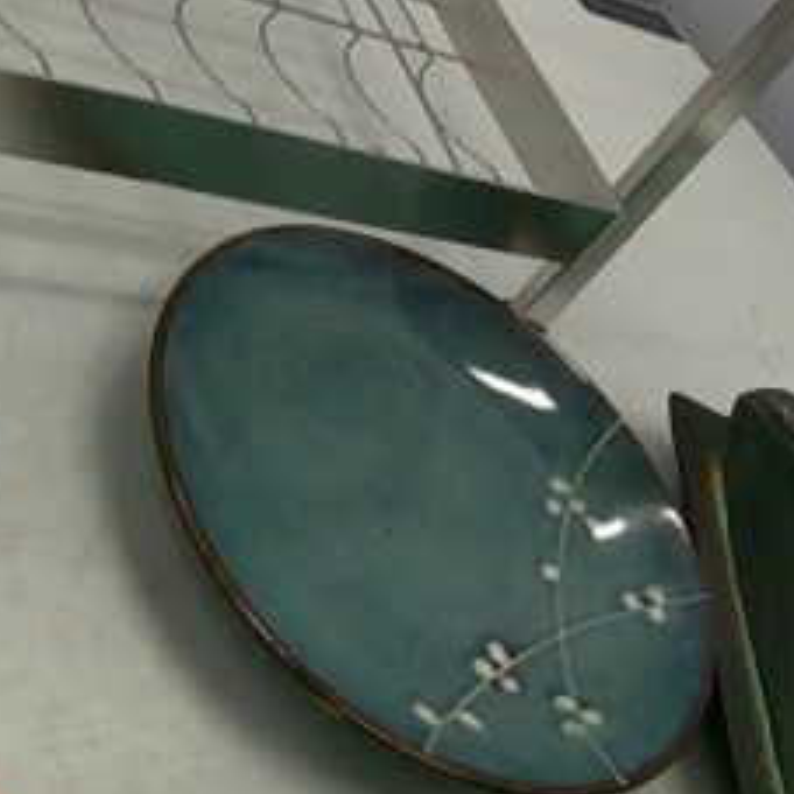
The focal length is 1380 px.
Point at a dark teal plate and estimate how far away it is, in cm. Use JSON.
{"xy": [414, 494], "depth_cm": 44.9}
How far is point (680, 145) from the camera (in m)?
0.51
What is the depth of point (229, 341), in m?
0.43
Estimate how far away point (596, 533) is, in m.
0.48
